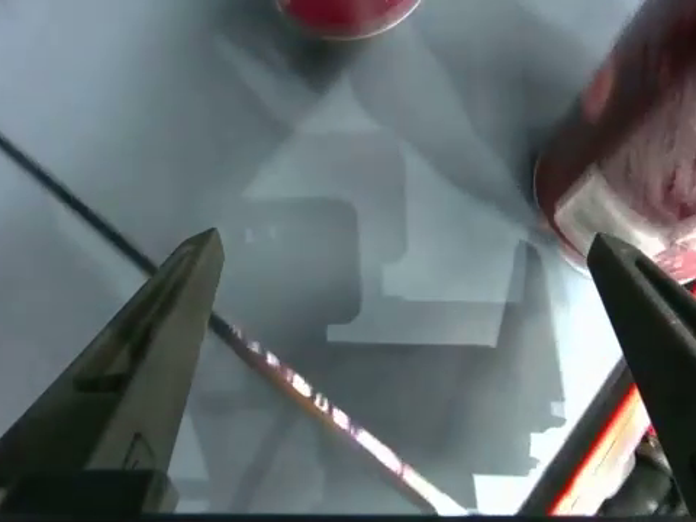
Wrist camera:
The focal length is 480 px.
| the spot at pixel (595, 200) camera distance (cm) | 12.0 |
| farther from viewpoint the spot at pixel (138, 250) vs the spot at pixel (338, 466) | spot at pixel (138, 250) |
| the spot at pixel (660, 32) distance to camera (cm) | 8.5 |
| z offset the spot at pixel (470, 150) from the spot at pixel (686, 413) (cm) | 8.5 |
